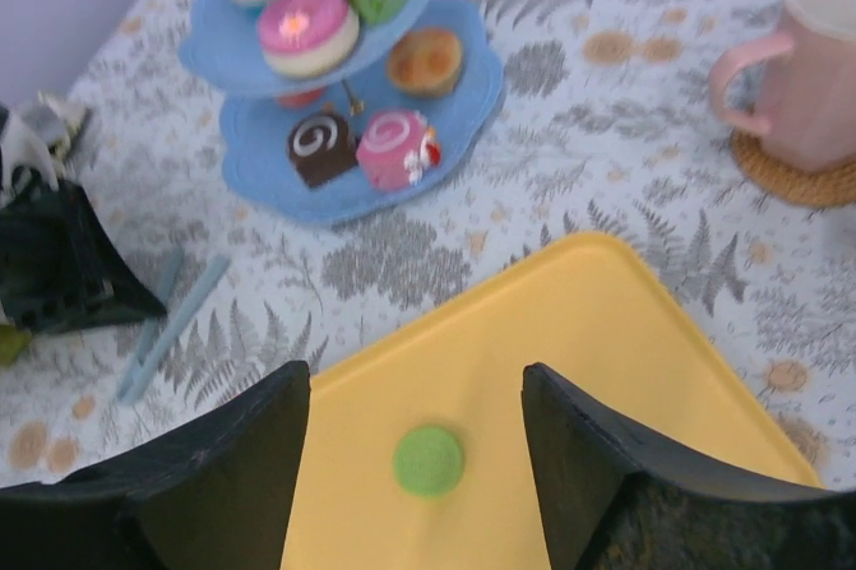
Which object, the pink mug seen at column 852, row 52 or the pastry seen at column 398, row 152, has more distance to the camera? pastry
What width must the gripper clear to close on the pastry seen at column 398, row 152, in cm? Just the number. 5.9
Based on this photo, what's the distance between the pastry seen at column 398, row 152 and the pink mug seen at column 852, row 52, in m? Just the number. 0.265
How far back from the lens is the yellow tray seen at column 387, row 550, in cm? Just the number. 33.3
